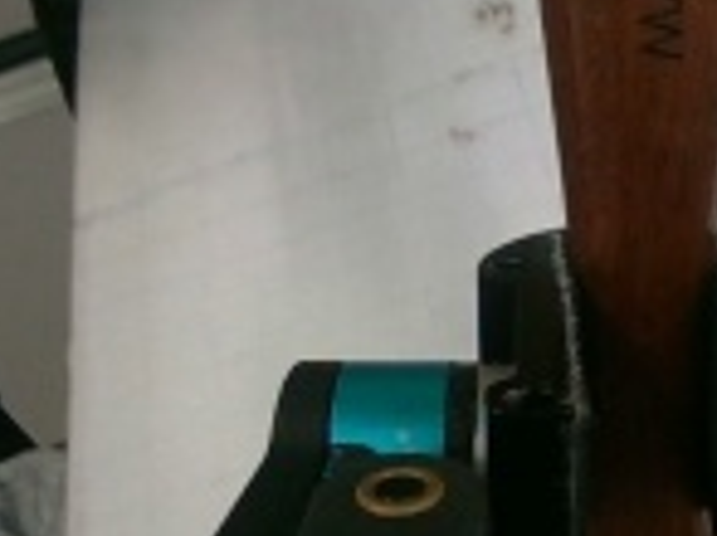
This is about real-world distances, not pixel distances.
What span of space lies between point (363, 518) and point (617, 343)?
37 mm

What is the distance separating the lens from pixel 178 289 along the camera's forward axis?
0.370 m

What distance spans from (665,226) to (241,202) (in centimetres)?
30.1

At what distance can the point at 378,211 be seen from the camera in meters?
0.355

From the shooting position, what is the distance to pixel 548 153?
34.1cm

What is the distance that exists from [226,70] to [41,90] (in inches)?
52.38

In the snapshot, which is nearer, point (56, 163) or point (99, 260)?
point (99, 260)

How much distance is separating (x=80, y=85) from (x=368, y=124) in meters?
0.140

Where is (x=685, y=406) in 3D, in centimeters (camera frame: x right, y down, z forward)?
(3.0, 1.3, 9.5)

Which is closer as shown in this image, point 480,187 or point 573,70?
point 573,70

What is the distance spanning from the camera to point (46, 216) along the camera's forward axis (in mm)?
1516

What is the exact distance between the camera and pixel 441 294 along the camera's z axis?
0.327 metres

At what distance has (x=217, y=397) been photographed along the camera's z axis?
1.111 ft

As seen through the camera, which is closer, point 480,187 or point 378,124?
point 480,187

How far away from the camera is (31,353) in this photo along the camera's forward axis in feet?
4.537

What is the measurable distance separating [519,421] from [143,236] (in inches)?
13.00

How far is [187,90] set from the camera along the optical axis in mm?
427

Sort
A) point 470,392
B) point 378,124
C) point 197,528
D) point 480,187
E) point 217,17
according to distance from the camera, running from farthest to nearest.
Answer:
point 217,17, point 378,124, point 480,187, point 197,528, point 470,392

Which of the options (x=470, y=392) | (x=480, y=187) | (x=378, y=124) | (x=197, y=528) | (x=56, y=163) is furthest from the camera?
(x=56, y=163)

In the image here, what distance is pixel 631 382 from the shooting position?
95 mm

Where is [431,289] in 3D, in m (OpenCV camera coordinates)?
(0.023, 0.007, 0.329)

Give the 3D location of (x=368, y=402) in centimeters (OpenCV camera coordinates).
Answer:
(0.1, 1.1, 8.4)

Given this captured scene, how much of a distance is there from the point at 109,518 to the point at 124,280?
89 mm
